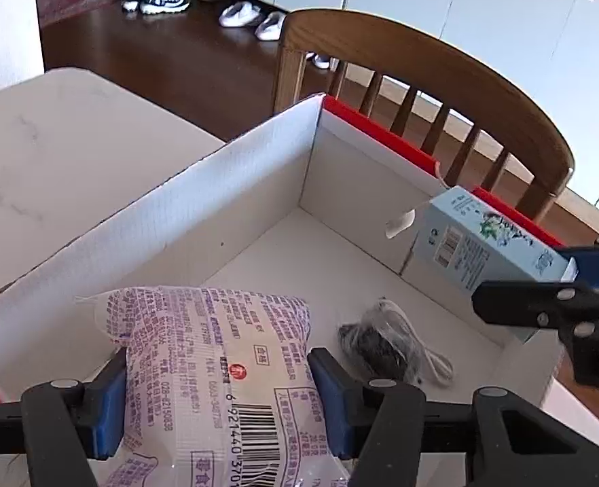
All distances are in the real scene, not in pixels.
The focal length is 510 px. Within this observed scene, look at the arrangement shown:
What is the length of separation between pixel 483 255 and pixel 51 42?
7.731 ft

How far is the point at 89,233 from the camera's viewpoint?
0.222 metres

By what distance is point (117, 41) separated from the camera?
207.4 centimetres

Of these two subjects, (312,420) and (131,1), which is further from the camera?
(131,1)

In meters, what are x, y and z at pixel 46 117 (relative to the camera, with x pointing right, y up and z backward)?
(-0.245, 0.125, -0.443)

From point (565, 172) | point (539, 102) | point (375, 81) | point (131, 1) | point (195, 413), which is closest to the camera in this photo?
point (195, 413)

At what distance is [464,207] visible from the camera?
0.214 metres

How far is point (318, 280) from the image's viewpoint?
0.372 m

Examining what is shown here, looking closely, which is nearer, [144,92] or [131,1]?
[144,92]

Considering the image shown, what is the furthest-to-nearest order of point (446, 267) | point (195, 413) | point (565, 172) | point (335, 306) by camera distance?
point (565, 172) → point (335, 306) → point (446, 267) → point (195, 413)

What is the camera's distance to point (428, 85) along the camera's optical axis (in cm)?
66.1

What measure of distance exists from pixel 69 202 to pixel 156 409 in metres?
0.314

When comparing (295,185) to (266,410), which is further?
(295,185)

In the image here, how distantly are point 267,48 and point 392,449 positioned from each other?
2335 mm

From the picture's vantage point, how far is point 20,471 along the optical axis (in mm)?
234

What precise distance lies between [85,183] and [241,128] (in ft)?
4.726

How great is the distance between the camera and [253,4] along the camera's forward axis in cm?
226.3

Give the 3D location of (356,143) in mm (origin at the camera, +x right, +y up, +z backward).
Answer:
(40, 68, -345)

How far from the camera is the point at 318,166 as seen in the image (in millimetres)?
379

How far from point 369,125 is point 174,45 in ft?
6.741

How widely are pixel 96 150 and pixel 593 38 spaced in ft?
5.417

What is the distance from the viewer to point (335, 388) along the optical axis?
0.114m

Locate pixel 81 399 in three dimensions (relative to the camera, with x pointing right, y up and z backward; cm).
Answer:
(-4.5, -3.3, -9.6)
